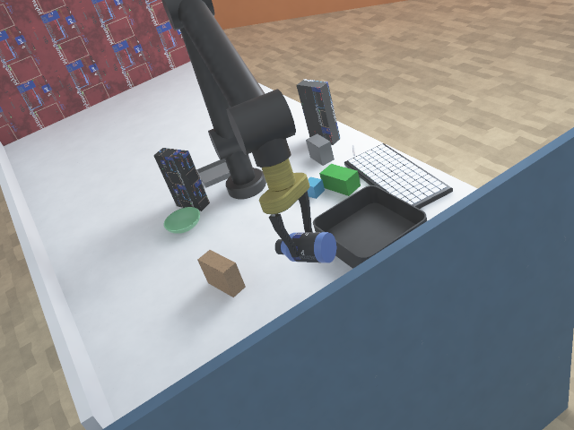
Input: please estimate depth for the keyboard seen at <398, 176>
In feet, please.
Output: 4.7
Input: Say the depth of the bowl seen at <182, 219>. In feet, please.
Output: 5.1
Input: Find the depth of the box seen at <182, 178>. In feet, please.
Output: 4.9
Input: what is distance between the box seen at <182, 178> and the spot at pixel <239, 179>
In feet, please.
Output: 0.5
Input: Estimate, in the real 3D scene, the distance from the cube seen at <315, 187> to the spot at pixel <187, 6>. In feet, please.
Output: 1.8
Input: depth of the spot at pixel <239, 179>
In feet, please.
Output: 5.1
